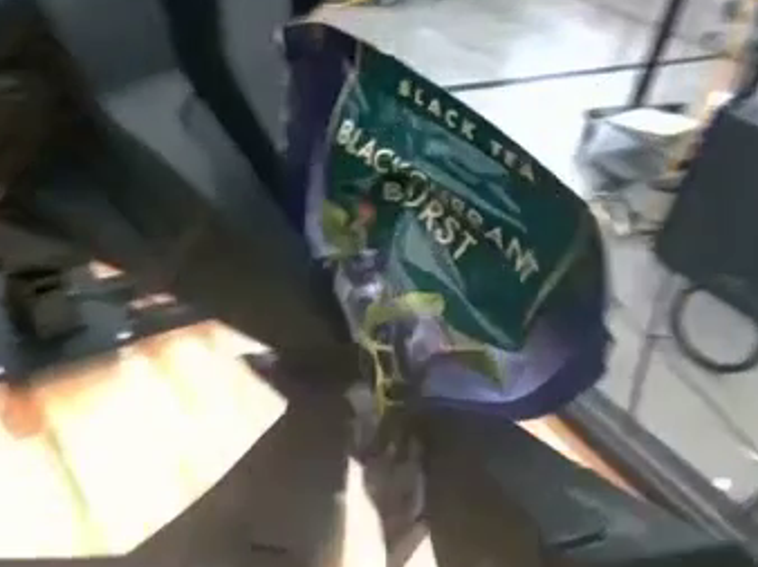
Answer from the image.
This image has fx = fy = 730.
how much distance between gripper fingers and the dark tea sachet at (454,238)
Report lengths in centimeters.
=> 2.7 centimeters
